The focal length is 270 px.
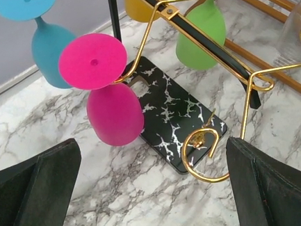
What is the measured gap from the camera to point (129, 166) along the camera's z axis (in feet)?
1.760

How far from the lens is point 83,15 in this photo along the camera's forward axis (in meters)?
0.657

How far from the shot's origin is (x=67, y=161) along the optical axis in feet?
0.433

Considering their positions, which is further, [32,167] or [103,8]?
[103,8]

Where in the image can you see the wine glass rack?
(170, 123)

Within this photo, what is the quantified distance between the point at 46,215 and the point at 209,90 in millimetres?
538

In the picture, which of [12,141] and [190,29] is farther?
[12,141]

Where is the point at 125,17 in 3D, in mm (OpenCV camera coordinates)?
(-66, -254, 723)

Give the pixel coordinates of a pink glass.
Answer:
[113, 114]

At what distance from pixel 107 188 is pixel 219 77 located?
1.135 feet

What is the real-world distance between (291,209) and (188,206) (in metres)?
0.452

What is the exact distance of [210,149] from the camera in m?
0.535

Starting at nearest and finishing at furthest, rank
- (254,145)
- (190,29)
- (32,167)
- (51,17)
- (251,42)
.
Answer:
(32,167) < (190,29) < (254,145) < (51,17) < (251,42)

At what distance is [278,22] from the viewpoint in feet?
2.293

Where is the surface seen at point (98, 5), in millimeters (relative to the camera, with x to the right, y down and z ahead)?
(-127, -261, 668)

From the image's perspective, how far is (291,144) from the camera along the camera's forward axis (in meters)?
0.548

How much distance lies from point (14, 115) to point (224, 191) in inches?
18.09

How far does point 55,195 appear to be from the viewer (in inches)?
4.61

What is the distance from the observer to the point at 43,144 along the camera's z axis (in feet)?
1.841
